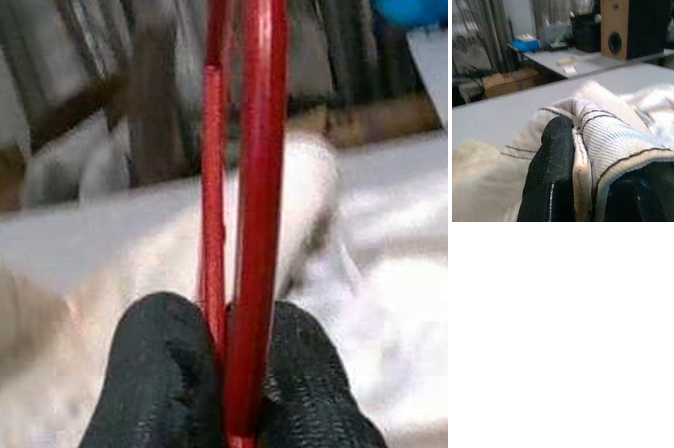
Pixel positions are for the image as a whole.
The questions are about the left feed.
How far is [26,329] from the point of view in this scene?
1.322 ft

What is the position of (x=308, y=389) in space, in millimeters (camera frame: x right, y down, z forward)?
(9, 17, 71)

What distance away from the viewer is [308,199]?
387mm

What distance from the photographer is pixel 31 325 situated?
0.407 metres

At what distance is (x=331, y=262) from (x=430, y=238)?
4.7cm

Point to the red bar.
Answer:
(247, 175)

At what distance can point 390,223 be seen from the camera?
34.8 cm

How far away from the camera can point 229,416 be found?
0.072m

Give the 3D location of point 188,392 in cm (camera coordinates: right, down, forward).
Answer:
(-0.4, 1.7, 6.7)

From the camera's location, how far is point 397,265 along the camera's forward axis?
32.4 centimetres

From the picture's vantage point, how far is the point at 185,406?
0.065 m

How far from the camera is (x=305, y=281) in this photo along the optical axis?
13.29 inches
